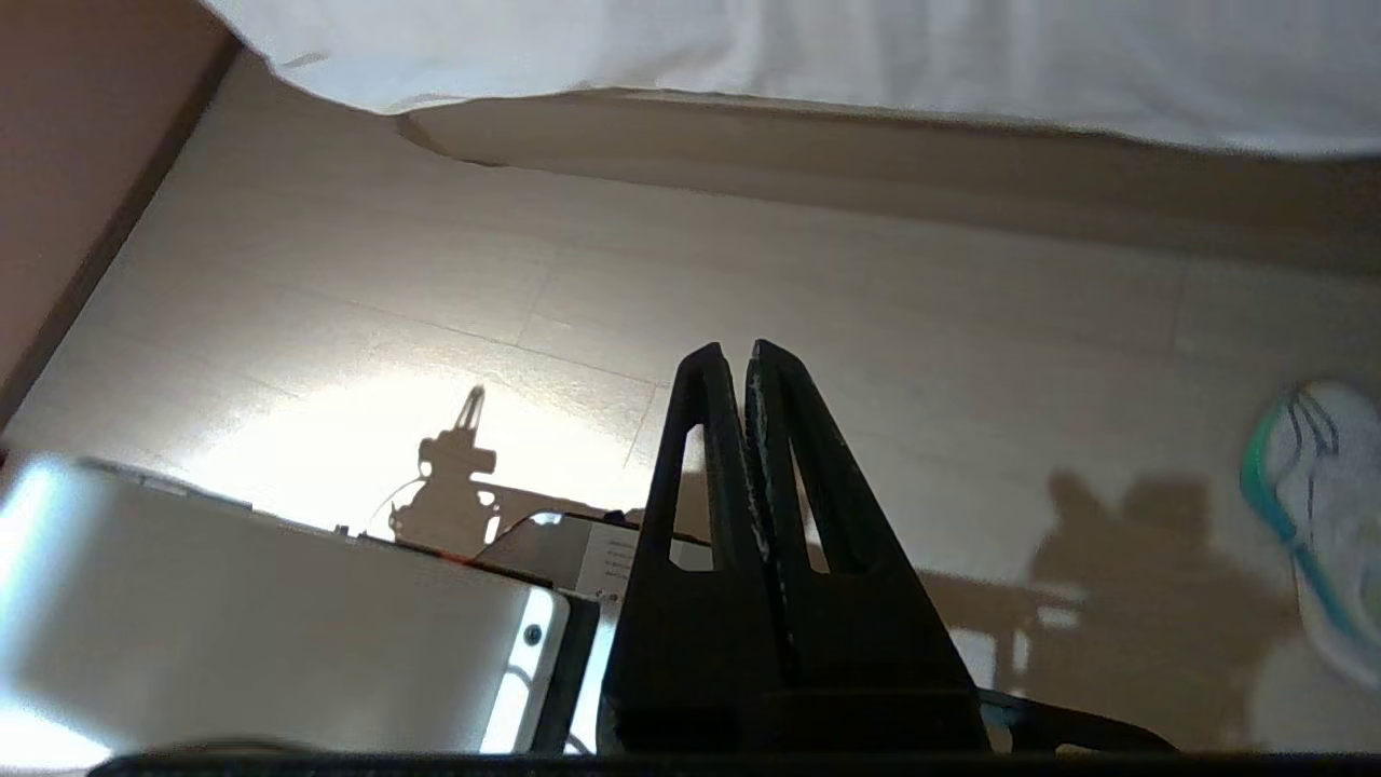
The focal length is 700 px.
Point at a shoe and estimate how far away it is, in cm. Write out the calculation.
Pixel: (1321, 508)
Opposite edges: (1310, 381), (1310, 641)
Span in pixels = 641 - 381 = 260 px
Actual span ≈ 26.1 cm
Distance = focal length * actual span / span in pixels = 700 * 26.1 / 260 = 70.3 cm
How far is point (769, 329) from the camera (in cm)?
95.7
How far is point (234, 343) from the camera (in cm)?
134.6
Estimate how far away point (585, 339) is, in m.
1.059
